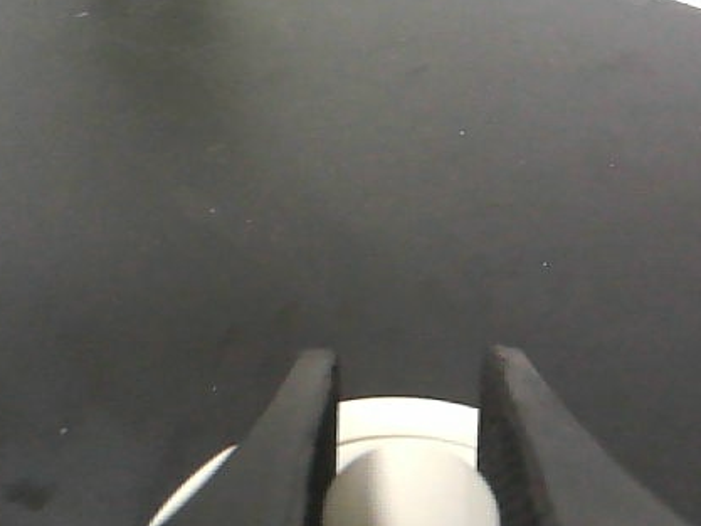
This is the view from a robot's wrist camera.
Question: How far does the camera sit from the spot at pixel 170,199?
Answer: Roughly 56.5 cm.

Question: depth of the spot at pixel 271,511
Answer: Roughly 8.1 cm.

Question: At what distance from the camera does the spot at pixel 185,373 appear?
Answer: Roughly 43.2 cm.

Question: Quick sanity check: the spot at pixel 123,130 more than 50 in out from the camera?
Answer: Nope.

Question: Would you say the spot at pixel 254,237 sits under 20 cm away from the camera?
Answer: Nope.

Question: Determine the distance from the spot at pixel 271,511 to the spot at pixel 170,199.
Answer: Roughly 50.2 cm.

